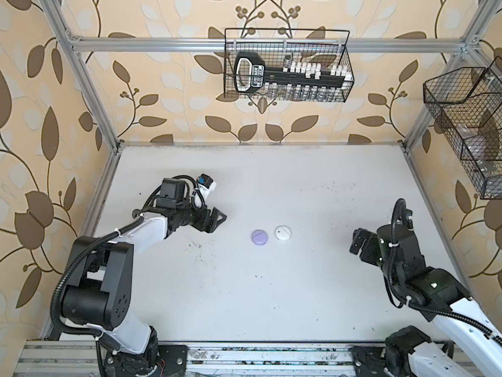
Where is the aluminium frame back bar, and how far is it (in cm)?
(75, 44), 93.2 cm
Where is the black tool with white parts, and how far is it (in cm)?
(252, 72), 84.7 cm
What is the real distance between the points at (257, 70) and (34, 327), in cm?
90.9
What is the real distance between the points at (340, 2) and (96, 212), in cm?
100.5
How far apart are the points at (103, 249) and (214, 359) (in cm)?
44.6
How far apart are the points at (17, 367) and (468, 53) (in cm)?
147.9
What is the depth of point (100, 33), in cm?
93.1
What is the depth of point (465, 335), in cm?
48.2
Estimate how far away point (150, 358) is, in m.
0.67
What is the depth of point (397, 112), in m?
1.15
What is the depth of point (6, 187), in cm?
71.7
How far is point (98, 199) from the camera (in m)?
1.12
